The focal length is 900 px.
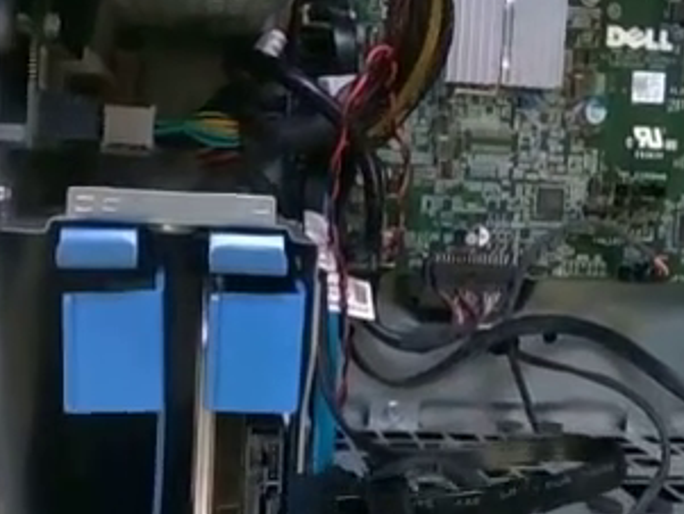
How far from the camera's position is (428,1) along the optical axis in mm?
261

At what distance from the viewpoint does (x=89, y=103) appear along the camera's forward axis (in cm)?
19.9

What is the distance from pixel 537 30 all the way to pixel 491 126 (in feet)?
0.123

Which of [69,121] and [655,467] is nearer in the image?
[69,121]

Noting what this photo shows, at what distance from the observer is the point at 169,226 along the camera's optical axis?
0.192 meters

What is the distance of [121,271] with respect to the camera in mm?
188

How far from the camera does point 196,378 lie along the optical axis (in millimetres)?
203

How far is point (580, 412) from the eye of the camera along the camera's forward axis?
37.0 centimetres

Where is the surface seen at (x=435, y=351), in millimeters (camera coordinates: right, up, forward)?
(35, -36, 353)

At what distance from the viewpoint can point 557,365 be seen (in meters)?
0.363

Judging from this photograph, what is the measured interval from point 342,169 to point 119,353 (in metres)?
0.111

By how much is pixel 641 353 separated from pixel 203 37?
0.689 feet

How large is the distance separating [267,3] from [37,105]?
7.7 centimetres

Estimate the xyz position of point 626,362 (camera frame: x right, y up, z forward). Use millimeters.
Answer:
(113, -42, 371)

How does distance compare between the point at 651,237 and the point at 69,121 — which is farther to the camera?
the point at 651,237

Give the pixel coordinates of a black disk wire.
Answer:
[501, 478]

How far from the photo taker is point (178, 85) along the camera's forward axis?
0.310 meters

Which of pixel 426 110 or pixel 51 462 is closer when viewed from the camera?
pixel 51 462
